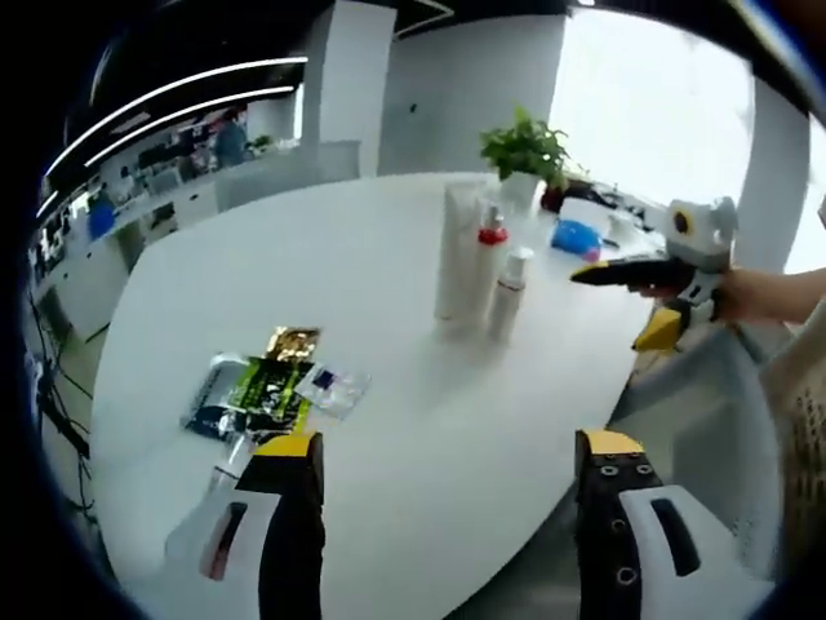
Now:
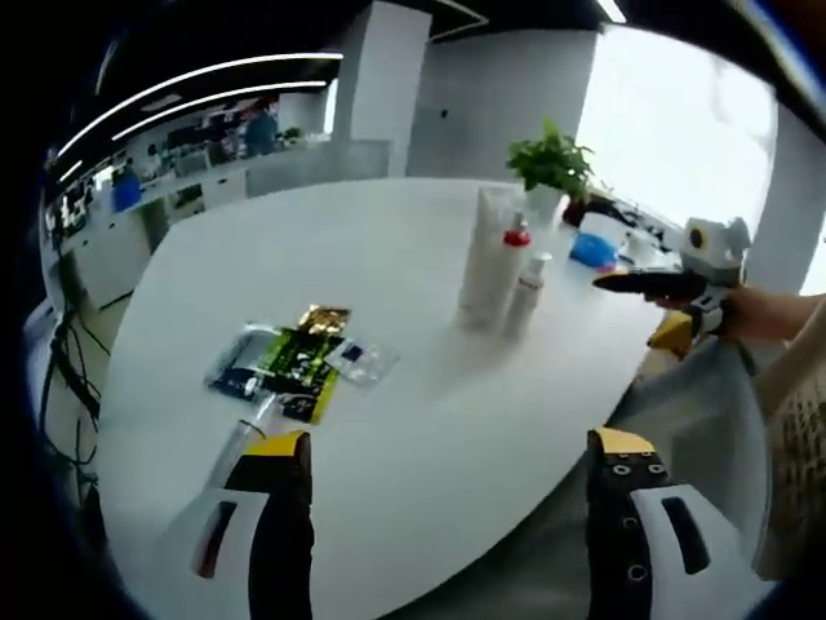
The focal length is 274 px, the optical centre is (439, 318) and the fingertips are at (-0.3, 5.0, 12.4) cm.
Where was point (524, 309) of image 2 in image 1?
[507, 315]
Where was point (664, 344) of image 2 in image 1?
[651, 346]
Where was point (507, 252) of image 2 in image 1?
[483, 252]
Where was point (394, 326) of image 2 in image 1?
[367, 344]
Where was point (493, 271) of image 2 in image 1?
[469, 275]
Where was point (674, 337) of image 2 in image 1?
[662, 339]
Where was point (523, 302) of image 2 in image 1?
[505, 308]
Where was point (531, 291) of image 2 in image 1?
[512, 293]
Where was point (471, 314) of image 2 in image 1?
[449, 324]
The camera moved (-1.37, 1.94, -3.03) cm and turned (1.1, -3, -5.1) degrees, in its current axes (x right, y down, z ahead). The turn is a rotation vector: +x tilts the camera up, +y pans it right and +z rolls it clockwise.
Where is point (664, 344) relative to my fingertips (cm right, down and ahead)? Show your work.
Same point in image 1: (651, 346)
Lens distortion: too large to triangulate
Estimated depth ≈ 17.5 cm
Right of the camera ≈ 19.2 cm
Down from the camera ≈ 2.2 cm
From the fingertips = (right, down, depth) − fingertips = (19.2, 2.2, 17.5) − (-0.3, 5.0, 12.4) = (19.5, -2.8, 5.1) cm
Between the fingers? no
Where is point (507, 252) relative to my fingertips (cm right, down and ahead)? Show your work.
Same point in image 1: (483, 252)
Lens distortion: too large to triangulate
Estimated depth ≈ 32.3 cm
Right of the camera ≈ 8.4 cm
Down from the camera ≈ -8.0 cm
From the fingertips = (right, down, depth) − fingertips = (8.4, -8.0, 32.3) − (-0.3, 5.0, 12.4) = (8.7, -13.0, 19.9) cm
Between the fingers? no
